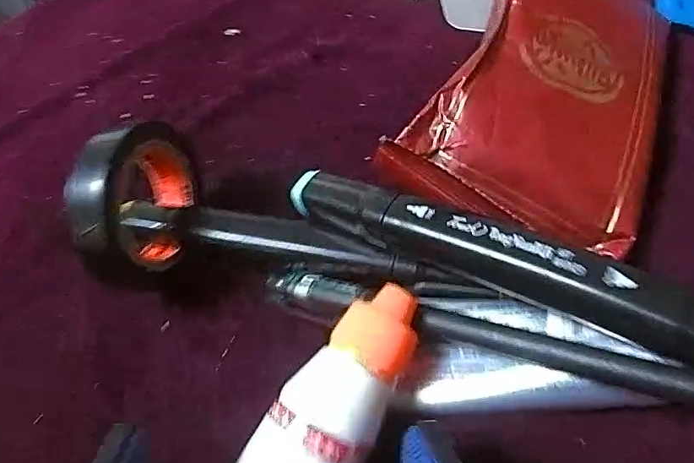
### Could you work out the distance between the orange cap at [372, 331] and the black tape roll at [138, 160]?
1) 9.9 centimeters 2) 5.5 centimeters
1

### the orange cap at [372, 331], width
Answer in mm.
19 millimeters

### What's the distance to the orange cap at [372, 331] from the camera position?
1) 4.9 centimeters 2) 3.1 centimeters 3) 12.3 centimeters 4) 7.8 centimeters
3

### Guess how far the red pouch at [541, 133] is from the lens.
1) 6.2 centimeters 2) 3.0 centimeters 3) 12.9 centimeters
3

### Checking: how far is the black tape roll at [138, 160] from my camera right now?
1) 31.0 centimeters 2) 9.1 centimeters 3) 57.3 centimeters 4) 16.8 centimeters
4

